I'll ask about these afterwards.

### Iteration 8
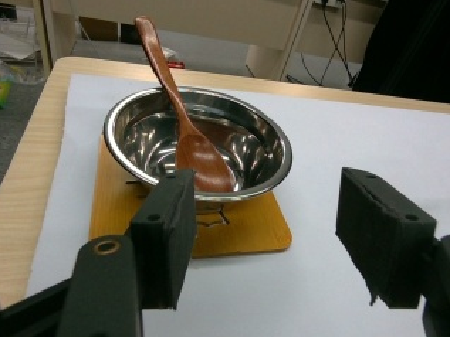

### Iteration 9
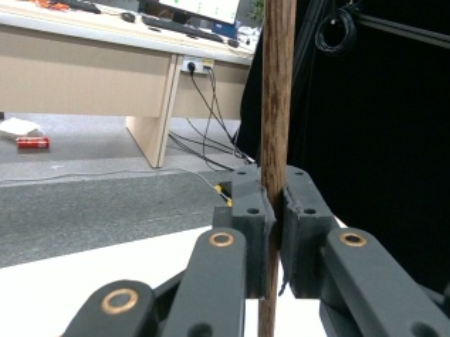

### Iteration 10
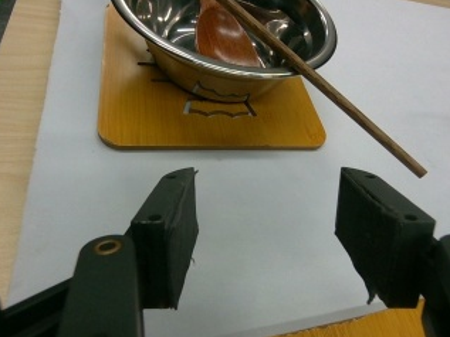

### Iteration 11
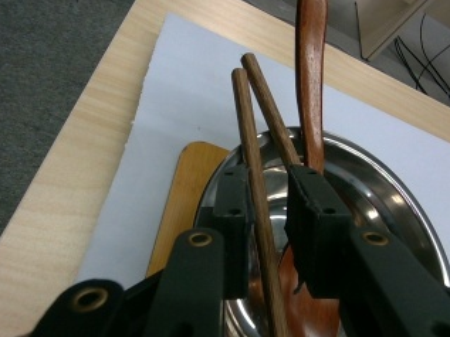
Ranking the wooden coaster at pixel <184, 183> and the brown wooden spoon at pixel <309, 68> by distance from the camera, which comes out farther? wooden coaster
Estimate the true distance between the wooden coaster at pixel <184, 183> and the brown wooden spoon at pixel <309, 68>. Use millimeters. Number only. 89
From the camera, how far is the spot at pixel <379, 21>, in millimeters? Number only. 1574
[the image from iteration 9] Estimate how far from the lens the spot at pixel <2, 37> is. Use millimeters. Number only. 1166
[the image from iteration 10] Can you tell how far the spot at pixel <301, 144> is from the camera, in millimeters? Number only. 193
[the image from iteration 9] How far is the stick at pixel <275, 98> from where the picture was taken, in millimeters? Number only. 86
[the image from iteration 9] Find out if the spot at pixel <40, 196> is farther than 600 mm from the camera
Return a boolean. True
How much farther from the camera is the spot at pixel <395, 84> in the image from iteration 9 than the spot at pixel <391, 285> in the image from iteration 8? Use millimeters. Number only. 1075
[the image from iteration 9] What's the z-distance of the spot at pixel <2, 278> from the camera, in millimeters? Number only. 363
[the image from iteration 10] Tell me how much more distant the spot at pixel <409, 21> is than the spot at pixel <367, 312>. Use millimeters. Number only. 209
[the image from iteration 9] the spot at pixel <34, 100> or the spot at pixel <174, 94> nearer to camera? spot at pixel <34, 100>
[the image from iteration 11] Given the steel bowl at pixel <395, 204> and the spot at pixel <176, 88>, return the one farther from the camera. spot at pixel <176, 88>
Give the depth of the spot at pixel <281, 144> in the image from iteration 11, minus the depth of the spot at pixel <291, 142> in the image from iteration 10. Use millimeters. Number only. -63
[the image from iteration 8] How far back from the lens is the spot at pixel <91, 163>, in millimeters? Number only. 252
